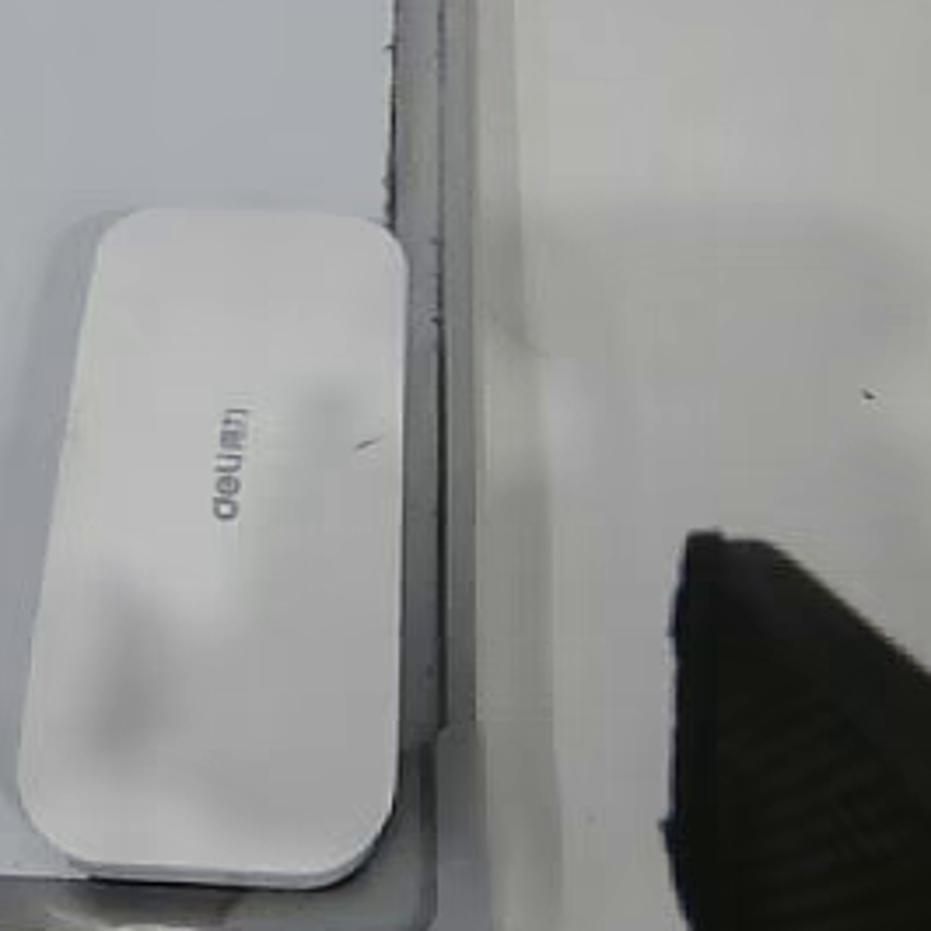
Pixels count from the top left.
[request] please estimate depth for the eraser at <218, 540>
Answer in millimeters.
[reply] Looks like 298 mm.
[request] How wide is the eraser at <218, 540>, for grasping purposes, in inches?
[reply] Somewhere near 2.4 in.
